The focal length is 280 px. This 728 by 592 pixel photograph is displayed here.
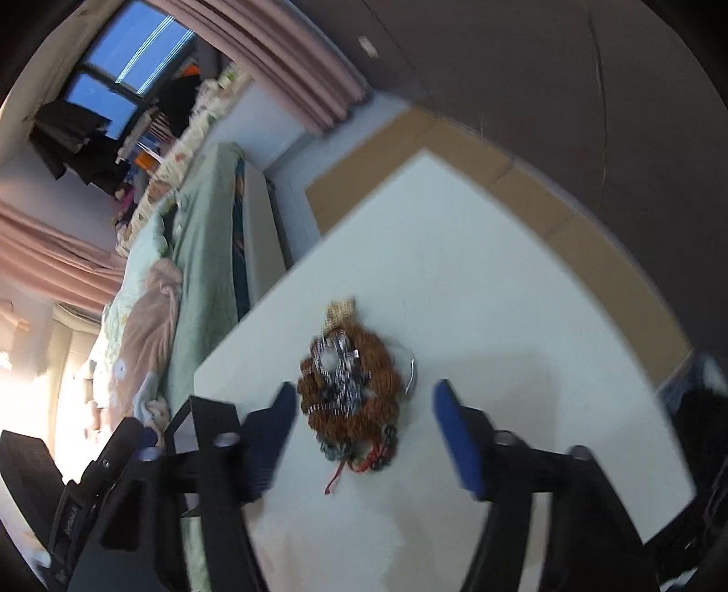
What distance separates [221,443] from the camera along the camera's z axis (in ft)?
0.23

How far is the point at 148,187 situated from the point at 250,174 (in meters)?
0.80

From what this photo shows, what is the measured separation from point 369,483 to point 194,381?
0.33m

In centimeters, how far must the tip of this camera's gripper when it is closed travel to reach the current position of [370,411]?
4.4

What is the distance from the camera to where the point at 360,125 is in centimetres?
123.6

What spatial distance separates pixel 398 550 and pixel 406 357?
0.14m

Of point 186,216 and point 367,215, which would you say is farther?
point 186,216

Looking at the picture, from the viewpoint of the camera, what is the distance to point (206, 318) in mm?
491

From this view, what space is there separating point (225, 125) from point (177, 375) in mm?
1461

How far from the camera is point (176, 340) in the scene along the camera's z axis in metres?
0.50

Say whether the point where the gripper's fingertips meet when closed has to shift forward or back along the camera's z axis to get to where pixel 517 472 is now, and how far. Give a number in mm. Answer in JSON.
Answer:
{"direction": "back", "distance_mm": 72}

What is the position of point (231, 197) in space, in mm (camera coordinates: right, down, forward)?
(-491, -425, 899)

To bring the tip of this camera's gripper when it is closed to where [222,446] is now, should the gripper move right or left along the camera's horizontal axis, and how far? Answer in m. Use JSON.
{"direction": "left", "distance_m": 0.043}

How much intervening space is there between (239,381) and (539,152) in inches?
32.06

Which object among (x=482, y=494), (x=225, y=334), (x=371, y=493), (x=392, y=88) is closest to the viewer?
(x=482, y=494)

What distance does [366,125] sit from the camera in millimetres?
1194

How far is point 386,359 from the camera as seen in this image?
0.18 meters

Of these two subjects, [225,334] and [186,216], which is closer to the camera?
[225,334]

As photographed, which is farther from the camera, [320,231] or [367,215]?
[320,231]

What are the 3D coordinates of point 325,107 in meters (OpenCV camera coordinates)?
(-0.207, -1.107, 1.215)

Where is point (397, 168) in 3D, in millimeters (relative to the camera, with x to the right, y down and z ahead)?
(126, -537, 945)

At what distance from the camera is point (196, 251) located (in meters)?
0.62

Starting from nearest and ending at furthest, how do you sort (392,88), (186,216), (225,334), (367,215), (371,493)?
(371,493), (367,215), (225,334), (186,216), (392,88)

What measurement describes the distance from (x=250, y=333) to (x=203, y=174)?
1.10 m

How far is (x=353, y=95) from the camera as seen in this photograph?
4.017 feet

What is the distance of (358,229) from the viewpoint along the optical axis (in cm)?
26.6

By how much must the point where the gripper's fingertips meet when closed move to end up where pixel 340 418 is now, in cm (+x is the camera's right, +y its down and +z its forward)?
(-1.7, 3.5, 5.1)
